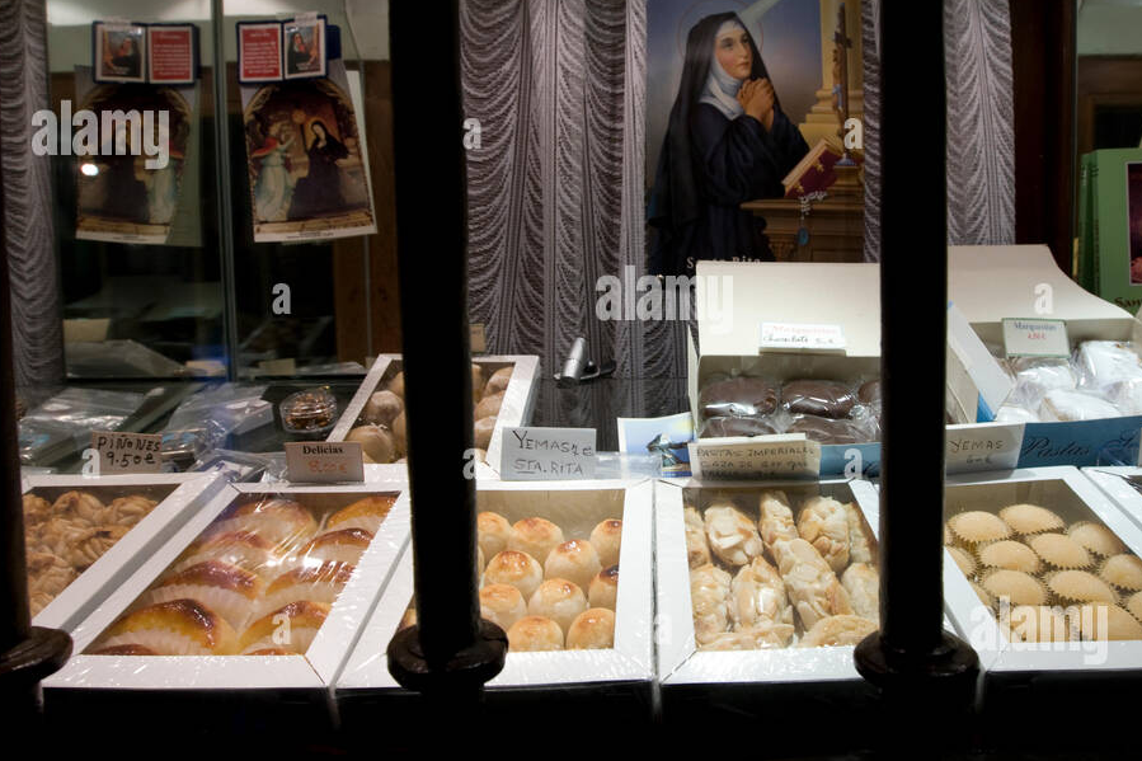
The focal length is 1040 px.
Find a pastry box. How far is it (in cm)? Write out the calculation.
Pixel: (244, 597)
Opposite edges: (46, 696), (405, 515)
Size in the image = sqrt((405 - 46)^2 + (696 - 515)^2) = 402 px
Actual size ≈ 27.0 cm
Distance = focal length * actual size / size in the image = 1040 * 27.0 / 402 = 69.9 cm
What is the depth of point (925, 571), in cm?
37.6
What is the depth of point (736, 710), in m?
0.581
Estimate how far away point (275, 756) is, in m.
0.586
